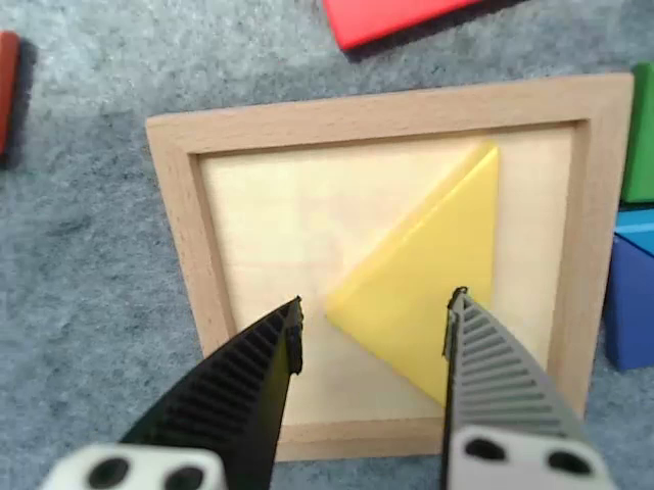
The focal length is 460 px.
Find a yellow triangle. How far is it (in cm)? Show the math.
Location: (429, 277)
Edges: (379, 357), (497, 201)
Span in the image = sqrt((497 - 379)**2 + (357 - 201)**2) = 196 px
Physical span ~ 5.9 cm
Distance = focal length * physical span / span in the image = 460 * 5.9 / 196 = 13.8 cm
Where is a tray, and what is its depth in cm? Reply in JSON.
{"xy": [175, 226], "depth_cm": 13.1}
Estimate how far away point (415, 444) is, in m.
0.16
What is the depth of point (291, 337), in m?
0.12
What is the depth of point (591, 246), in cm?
12.6
